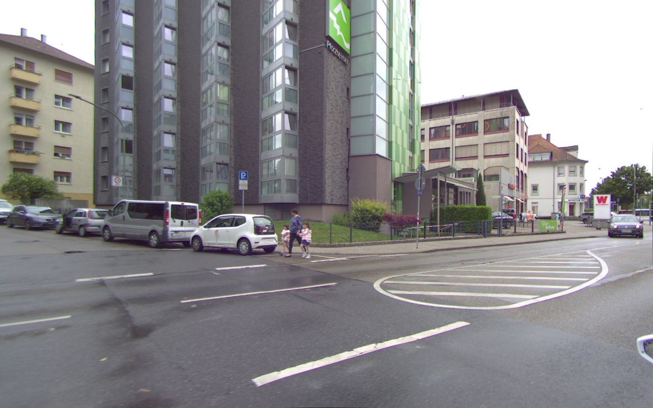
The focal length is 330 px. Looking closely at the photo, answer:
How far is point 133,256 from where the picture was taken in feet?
34.7

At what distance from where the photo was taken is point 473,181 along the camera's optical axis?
1431 inches

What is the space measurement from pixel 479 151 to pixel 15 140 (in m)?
55.5

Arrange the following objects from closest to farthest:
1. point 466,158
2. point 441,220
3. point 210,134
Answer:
point 441,220
point 210,134
point 466,158

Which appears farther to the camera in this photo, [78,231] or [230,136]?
[230,136]

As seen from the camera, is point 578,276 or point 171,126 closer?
point 578,276

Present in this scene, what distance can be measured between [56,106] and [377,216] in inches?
1714

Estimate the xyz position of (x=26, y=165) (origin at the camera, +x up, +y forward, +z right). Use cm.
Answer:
(451, 3806, -3445)

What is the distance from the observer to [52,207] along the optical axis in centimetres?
2792

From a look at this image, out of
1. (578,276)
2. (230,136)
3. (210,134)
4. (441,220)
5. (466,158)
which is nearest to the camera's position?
(578,276)

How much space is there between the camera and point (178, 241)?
1606 cm

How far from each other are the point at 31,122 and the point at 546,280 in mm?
51300

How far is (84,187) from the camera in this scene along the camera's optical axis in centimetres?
4287

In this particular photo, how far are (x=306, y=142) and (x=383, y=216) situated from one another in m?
6.36

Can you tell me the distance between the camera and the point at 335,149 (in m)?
21.2

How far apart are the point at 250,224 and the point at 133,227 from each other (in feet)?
20.6

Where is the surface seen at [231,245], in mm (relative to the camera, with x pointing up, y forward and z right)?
(-1394, 12391, -3602)

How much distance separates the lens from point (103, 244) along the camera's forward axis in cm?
1343

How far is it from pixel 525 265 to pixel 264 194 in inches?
621

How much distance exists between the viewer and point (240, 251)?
40.0ft

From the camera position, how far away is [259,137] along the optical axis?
2204 cm

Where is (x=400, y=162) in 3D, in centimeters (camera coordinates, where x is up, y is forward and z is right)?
(334, 2647, 568)

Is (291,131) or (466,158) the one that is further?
(466,158)
